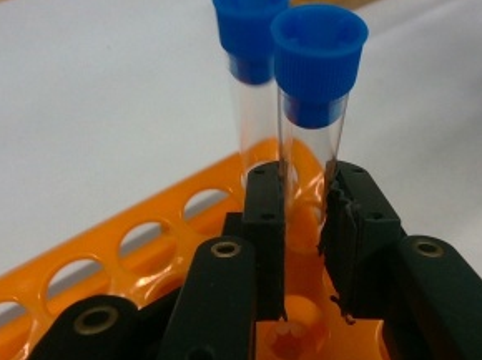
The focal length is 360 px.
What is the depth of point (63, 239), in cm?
16.7
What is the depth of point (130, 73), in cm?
23.4
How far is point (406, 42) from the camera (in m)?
0.25
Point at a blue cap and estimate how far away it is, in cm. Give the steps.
Location: (318, 30)
Edges: (319, 5), (319, 126)
Apparent size = 126 - 5 = 121 px
Actual size ≈ 2.0 cm
Distance = focal length * actual size / apparent size = 360 * 2.0 / 121 = 6.0 cm
